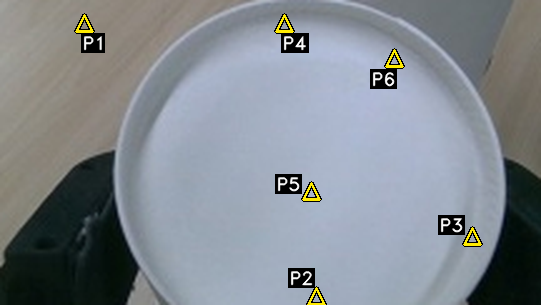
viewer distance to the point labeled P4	8.2 centimetres
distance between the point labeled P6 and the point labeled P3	2.8 centimetres
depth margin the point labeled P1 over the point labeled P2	32.0 centimetres
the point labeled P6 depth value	8.3 centimetres
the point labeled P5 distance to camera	7.7 centimetres
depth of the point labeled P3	7.6 centimetres
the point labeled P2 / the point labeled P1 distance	36.8 centimetres
